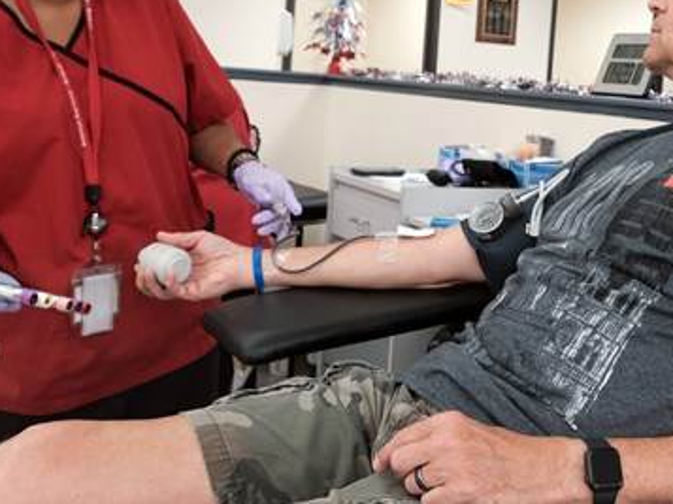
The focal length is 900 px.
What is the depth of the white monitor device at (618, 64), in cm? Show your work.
Edges: (624, 33), (624, 96)
Actual size ≈ 18.0 cm
Size in the image = 96 − 33 = 63 px
Depth = focal length × actual size / size in the image = 900 × 18.0 / 63 = 257.1 cm
